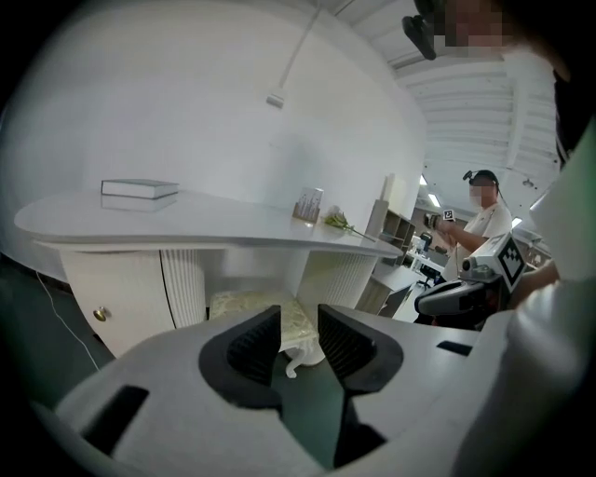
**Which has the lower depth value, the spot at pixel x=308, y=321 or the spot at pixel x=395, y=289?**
The spot at pixel x=308, y=321

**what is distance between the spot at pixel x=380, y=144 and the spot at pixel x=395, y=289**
Approx. 47.3 inches

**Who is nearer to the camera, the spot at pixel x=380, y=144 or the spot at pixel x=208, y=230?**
The spot at pixel x=208, y=230

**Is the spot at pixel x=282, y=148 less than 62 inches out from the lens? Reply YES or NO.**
YES

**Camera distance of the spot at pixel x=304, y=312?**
Approx. 21.1 inches

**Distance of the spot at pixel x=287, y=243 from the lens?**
Approx. 9.0 inches

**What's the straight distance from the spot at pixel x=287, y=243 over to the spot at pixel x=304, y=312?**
Approx. 17.0 inches

